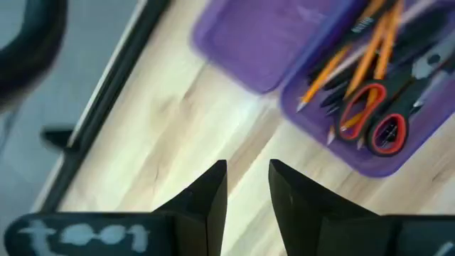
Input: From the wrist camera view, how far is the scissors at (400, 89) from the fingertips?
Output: 7.9 inches
